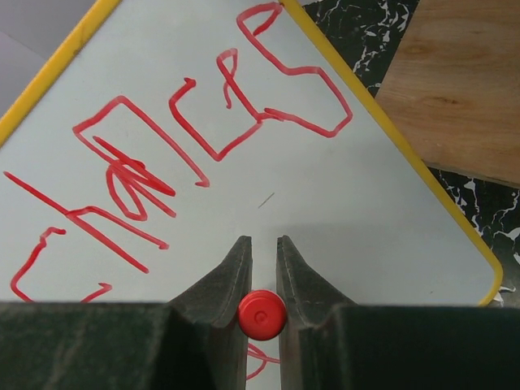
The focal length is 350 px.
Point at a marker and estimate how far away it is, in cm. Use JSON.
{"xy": [262, 314], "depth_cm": 8.8}
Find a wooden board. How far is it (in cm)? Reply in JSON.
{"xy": [509, 89], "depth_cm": 28.4}
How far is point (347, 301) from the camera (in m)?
0.083
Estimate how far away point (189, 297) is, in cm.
8.4
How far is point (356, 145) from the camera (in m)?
0.176
